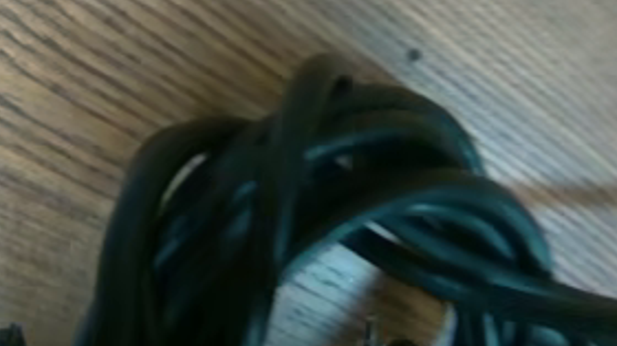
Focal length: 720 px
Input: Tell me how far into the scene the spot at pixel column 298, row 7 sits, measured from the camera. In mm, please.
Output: ~132 millimetres
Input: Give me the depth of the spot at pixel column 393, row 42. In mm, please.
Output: ~144 millimetres
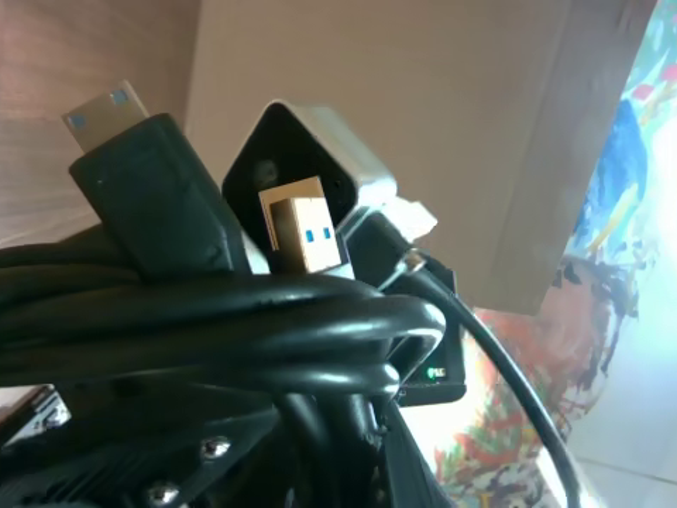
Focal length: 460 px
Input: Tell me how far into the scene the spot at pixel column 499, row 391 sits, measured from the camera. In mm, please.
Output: ~2685 millimetres
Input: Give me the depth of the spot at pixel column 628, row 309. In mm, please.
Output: ~2527 millimetres
